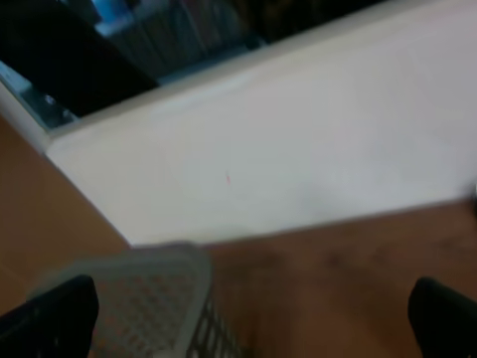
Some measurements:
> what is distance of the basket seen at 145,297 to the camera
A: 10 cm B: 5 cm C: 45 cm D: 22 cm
C
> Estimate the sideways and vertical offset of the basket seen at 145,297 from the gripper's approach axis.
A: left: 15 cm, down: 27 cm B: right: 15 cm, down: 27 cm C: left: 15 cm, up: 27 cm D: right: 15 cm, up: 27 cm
A
